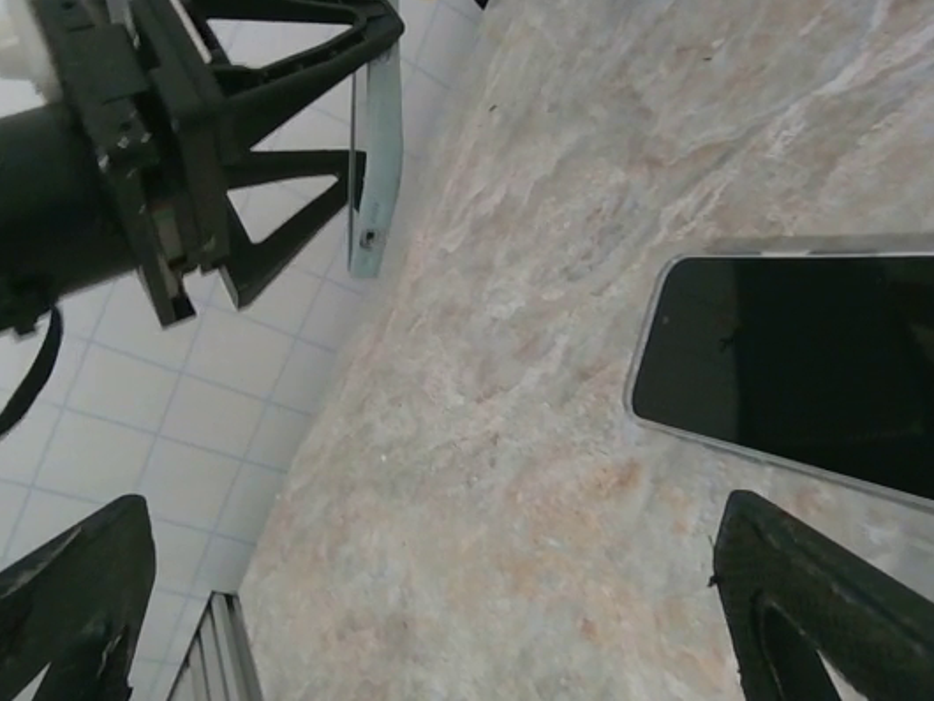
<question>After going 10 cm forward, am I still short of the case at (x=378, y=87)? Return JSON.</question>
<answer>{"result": true}</answer>
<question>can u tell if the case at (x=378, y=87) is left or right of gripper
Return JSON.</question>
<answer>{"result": "left"}</answer>
